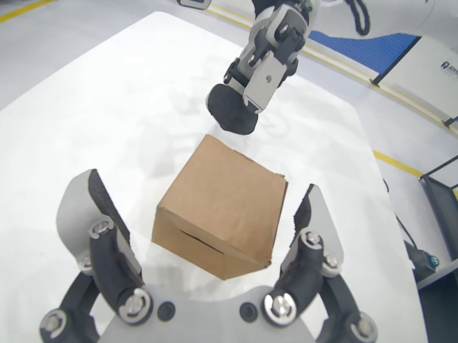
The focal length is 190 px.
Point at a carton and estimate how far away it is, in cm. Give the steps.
Pixel: (220, 210)
Endpoints: (172, 183), (275, 240)
Size in the image = √((275 - 172)² + (240 - 183)²) = 118 px
Actual size ≈ 8.0 cm
Distance from the camera = focal length × actual size / size in the image = 190 × 8.0 / 118 = 12.9 cm
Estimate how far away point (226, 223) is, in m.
0.126
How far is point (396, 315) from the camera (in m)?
0.218
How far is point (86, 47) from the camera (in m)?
1.320
